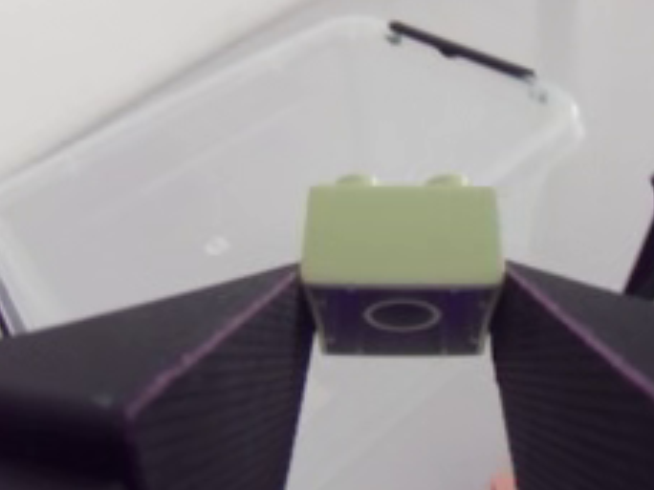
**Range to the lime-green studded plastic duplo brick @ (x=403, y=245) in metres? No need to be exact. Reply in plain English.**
Seen from the camera, the lime-green studded plastic duplo brick @ (x=403, y=245) lies at a depth of 0.09m.

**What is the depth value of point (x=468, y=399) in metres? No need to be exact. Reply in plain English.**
In camera coordinates, point (x=468, y=399) has a depth of 0.39m.

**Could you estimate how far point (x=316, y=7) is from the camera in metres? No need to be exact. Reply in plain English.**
Point (x=316, y=7) has a depth from the camera of 0.86m.

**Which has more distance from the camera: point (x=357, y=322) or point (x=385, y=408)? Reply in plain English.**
Depth comparison of point (x=385, y=408) and point (x=357, y=322): the farther is point (x=385, y=408).

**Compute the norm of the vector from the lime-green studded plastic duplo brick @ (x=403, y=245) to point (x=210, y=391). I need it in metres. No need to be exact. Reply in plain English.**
The vector from the lime-green studded plastic duplo brick @ (x=403, y=245) to point (x=210, y=391) has a length of 0.04m.

